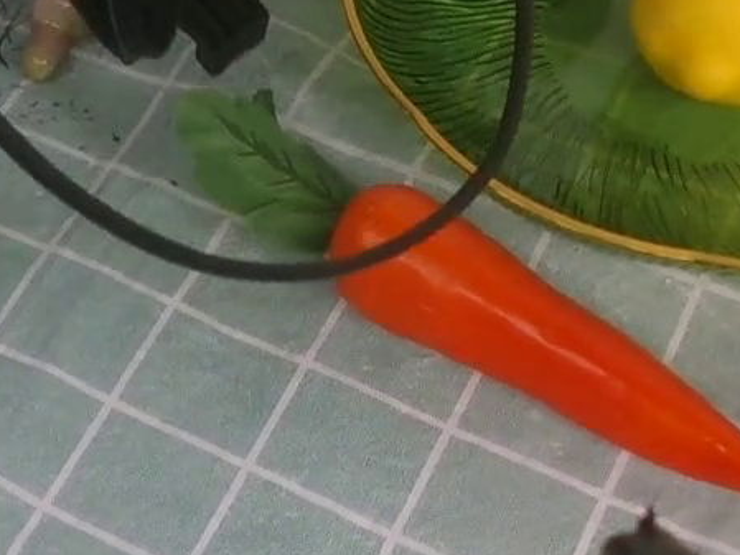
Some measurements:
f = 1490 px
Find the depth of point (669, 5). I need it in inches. 19.1 in.
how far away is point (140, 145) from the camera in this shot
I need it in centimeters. Around 51.5 cm.
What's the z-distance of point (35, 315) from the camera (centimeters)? It's about 47.5 cm away.
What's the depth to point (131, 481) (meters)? Its depth is about 0.444 m.
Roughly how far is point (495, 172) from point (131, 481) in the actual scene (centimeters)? Somewhere around 14.5 cm.
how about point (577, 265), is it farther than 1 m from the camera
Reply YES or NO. NO.
